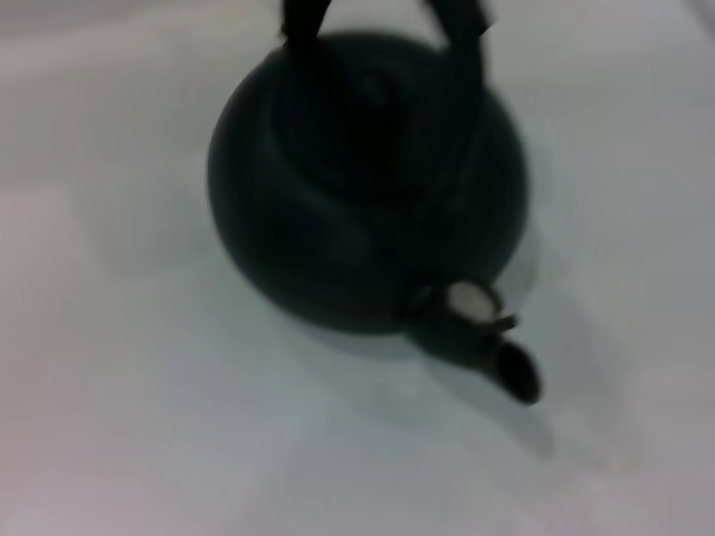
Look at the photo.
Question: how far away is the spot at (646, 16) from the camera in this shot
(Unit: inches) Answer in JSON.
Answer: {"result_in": 13.3}

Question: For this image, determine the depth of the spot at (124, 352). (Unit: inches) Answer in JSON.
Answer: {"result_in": 10.6}

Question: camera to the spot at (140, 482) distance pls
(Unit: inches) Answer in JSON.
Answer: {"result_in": 9.5}

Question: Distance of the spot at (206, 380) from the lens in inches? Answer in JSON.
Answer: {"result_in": 10.4}

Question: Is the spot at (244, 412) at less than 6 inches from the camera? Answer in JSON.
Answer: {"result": false}

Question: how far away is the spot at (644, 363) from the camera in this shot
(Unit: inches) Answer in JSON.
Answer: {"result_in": 10.0}

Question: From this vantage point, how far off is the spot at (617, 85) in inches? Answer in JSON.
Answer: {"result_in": 12.5}

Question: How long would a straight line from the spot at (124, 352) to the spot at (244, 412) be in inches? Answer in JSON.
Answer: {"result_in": 2.1}

